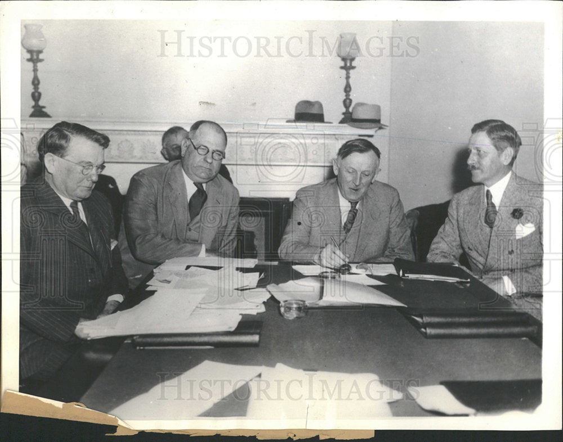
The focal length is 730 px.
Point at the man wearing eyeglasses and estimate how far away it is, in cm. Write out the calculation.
Location: (65, 249)
Edge pixels: (47, 378), (76, 123)
Size in pixels = sqrt((76 - 47)^2 + (378 - 123)^2) = 257 px
Actual size ≈ 78.9 cm
Depth = focal length * actual size / size in pixels = 730 * 78.9 / 257 = 224.1 cm
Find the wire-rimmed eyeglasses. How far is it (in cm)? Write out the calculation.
Location: (86, 167)
Edge pixels: (55, 156), (103, 171)
Size in pixels = sqrt((103 - 55)^2 + (171 - 156)^2) = 50 px
Actual size ≈ 15.8 cm
Depth = focal length * actual size / size in pixels = 730 * 15.8 / 50 = 230.7 cm
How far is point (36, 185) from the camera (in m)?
2.26
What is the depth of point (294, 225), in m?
2.39
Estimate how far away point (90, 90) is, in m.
2.29
